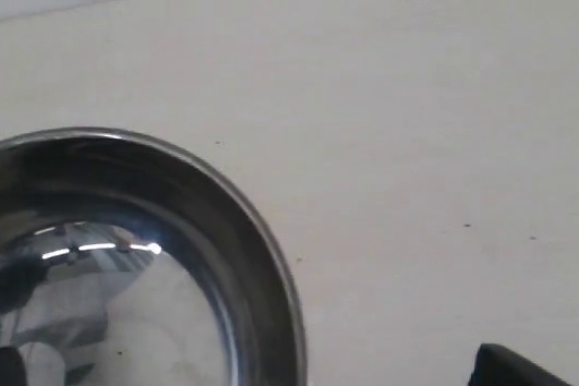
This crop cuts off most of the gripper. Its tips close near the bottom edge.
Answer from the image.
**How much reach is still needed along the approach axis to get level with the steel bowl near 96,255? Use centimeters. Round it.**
9

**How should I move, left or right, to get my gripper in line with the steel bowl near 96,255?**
left

